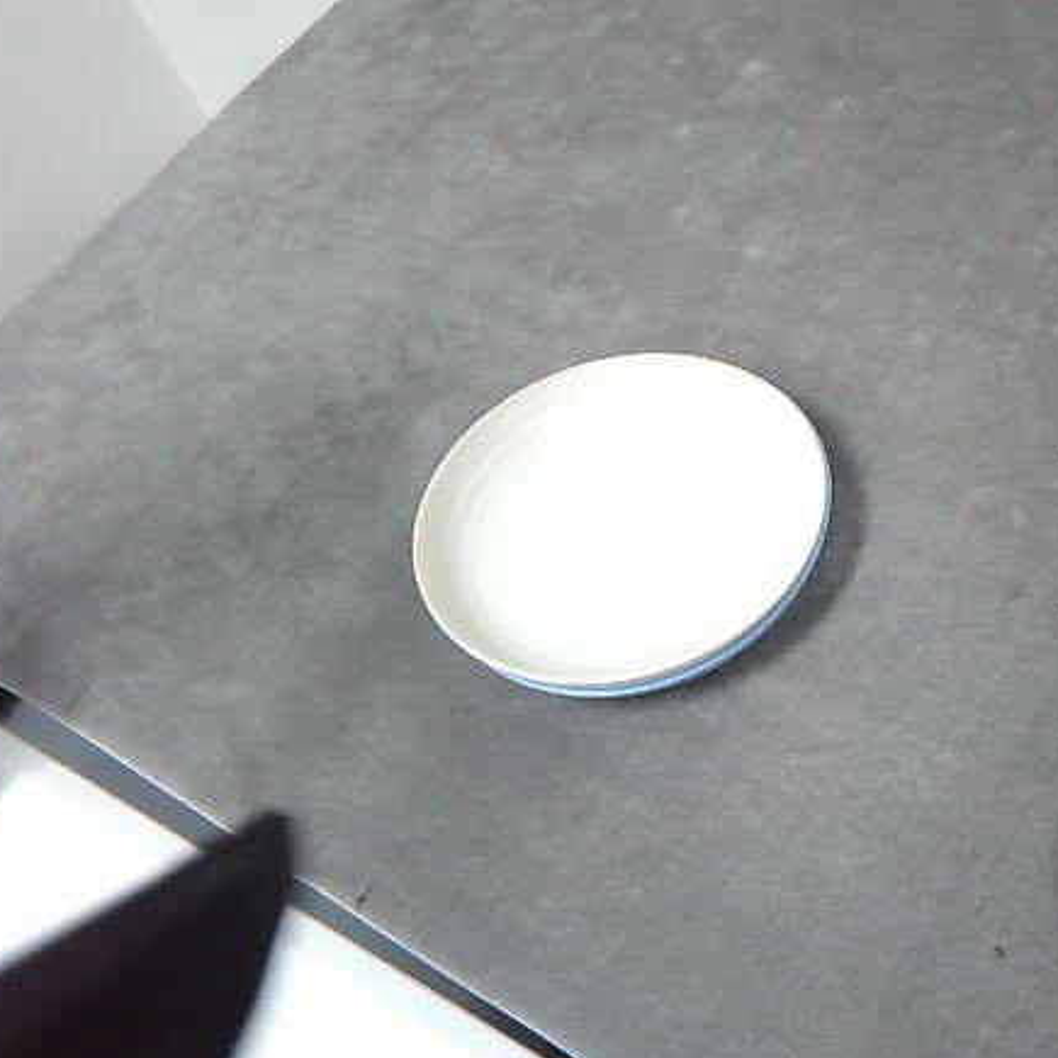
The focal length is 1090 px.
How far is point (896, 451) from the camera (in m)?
0.538
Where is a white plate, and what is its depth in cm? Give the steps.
Pixel: (623, 521)
Edge pixels: (436, 618), (813, 430)
Size in pixels = √((813 - 436)² + (618 - 430)²) = 421 px
Real size ≈ 20.2 cm
Distance from the camera = focal length · real size / size in pixels = 1090 · 20.2 / 421 = 52.3 cm
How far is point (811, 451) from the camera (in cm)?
52.2
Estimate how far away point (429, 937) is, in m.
0.463
